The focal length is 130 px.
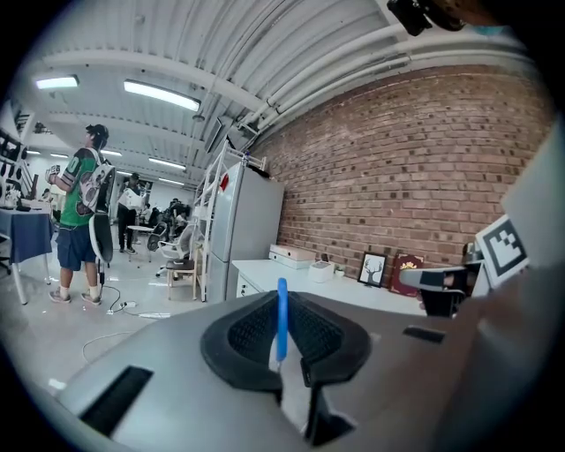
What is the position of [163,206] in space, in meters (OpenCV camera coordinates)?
(-3.920, -0.674, 3.578)

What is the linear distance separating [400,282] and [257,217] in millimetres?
1159

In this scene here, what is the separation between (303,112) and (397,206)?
5.421ft

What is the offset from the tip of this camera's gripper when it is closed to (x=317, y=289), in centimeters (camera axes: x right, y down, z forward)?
(17.3, 26.3, 51.2)

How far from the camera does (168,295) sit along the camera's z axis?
3.904 ft

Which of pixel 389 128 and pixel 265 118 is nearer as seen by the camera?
pixel 389 128

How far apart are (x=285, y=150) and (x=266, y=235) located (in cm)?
115.0

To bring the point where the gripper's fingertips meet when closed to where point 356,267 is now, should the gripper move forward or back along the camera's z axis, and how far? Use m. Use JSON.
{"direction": "forward", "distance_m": 0.722}

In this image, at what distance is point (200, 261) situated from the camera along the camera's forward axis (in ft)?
4.933

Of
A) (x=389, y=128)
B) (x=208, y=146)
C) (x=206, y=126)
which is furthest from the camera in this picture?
(x=208, y=146)

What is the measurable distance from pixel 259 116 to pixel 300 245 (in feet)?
5.927

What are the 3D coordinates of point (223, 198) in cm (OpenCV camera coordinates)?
(-54.5, -26.7, 119.2)

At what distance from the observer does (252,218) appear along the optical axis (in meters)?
1.173

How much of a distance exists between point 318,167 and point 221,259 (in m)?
1.227

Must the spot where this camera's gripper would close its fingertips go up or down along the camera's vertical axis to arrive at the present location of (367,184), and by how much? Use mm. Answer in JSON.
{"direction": "up", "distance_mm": 350}

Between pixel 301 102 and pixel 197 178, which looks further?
pixel 197 178

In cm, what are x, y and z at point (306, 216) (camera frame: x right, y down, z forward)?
(23.7, -8.9, 122.8)

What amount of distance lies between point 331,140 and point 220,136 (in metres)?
2.254

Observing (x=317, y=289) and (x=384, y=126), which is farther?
(x=384, y=126)

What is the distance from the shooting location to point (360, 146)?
883mm

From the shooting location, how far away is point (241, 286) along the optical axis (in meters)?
0.797

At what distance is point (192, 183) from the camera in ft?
13.467

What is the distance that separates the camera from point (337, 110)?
1058 mm

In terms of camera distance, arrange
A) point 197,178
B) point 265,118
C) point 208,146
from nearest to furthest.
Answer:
point 265,118 → point 208,146 → point 197,178

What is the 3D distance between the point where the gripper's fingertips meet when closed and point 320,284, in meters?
0.671

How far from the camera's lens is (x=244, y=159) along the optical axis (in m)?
1.165

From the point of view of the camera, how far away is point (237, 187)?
3.455 feet
